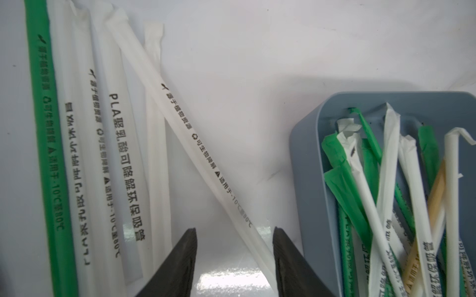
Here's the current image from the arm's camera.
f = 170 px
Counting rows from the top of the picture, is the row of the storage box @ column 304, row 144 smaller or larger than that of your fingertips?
smaller
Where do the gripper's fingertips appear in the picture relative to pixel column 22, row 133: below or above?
below
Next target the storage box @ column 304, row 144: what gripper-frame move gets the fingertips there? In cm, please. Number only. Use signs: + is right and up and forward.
(4.8, 3.6, 4.2)
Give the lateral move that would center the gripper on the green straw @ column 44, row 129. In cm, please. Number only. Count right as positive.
-11.5
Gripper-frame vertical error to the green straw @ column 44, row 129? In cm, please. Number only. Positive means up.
5.1
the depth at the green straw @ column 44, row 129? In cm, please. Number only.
9.9
